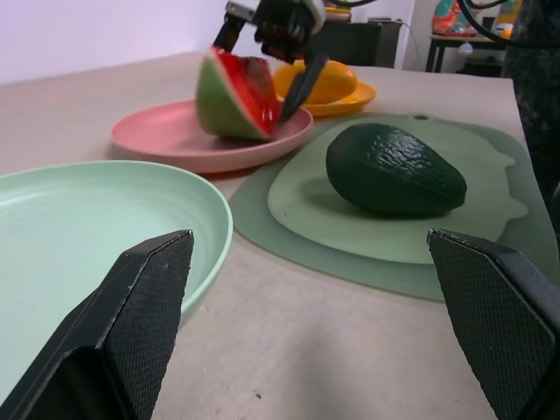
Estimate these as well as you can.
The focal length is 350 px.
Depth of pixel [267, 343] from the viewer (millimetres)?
~144 mm

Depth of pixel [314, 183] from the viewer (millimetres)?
~266 mm

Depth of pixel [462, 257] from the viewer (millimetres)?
~84 mm

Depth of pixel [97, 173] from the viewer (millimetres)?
~249 mm

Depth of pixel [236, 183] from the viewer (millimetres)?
~267 mm

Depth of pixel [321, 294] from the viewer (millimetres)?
~168 mm

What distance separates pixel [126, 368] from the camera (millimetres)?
~62 mm

